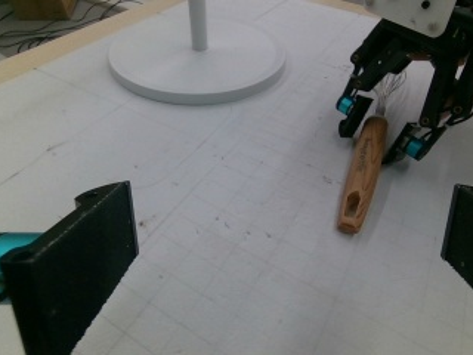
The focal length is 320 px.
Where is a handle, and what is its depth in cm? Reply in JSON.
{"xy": [364, 167], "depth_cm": 24.9}
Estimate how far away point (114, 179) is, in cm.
25.2
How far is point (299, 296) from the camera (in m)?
0.20
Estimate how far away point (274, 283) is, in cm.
20.2
